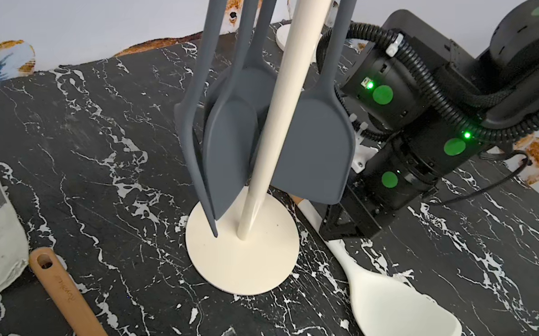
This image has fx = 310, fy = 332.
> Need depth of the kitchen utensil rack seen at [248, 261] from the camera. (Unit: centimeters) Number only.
34.5
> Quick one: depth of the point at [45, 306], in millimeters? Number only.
275
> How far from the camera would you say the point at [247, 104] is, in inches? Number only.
10.7
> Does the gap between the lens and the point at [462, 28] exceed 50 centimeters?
Yes.
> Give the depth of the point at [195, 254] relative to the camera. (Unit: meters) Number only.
0.336
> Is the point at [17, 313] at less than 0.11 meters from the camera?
No.
